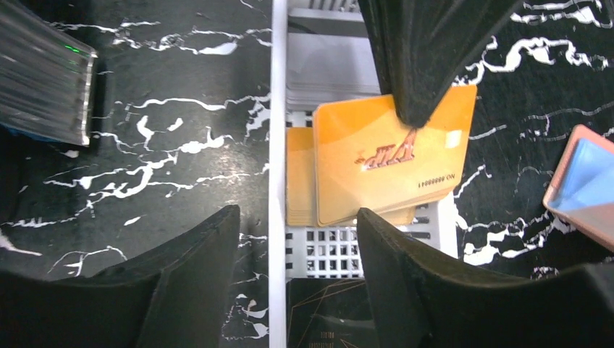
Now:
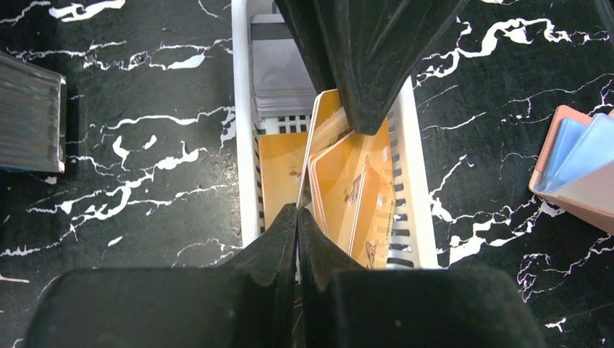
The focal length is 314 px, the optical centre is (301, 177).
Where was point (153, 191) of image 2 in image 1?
[174, 174]
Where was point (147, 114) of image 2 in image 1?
[174, 97]
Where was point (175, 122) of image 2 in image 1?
[202, 107]
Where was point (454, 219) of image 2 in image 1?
[469, 227]
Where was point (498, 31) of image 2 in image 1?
[522, 48]
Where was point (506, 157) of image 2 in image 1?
[523, 171]
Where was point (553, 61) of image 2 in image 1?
[572, 82]
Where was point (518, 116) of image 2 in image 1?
[536, 132]
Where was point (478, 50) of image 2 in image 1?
[503, 64]
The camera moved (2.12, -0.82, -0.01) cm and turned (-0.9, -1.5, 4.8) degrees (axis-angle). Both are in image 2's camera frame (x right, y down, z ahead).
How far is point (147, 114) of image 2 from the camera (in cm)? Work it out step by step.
In image 1: (174, 97)
Lens distortion: small
With the camera's turn undone = (174, 97) rotated by (0.9, 1.5, -4.8) degrees = (177, 103)
Parallax in x = 177 − 147 = 30 px
Pixels from centre = 177 − 301 = -124 px
Depth = (focal length × move right − pixels from centre × move ahead) ÷ parallax = (314 × 2.12 − (-124) × (-0.01)) ÷ 30 = (665.68 − 1.24) ÷ 30 = 664.44 ÷ 30 = 22.1 cm
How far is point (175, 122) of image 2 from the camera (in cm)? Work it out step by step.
In image 1: (202, 107)
Lens distortion: small
With the camera's turn undone = (202, 107) rotated by (0.9, 1.5, -4.8) degrees = (205, 111)
Parallax in x = 205 − 175 = 30 px
Pixels from centre = 205 − 301 = -96 px
Depth = (focal length × move right − pixels from centre × move ahead) ÷ parallax = (314 × 2.12 − (-96) × (-0.01)) ÷ 30 = (665.68 − 0.96) ÷ 30 = 664.72 ÷ 30 = 22.2 cm
